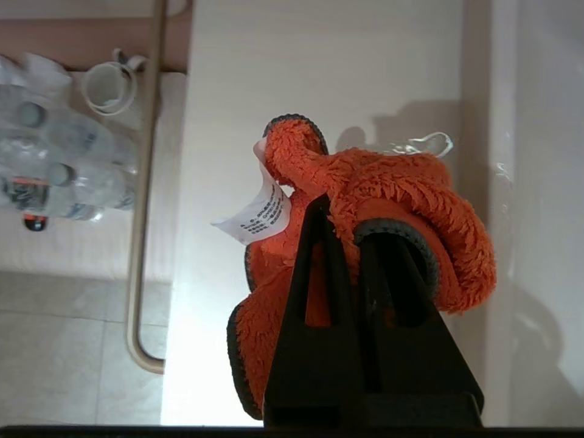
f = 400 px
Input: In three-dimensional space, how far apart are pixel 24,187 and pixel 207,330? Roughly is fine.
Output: Close to 48 cm.
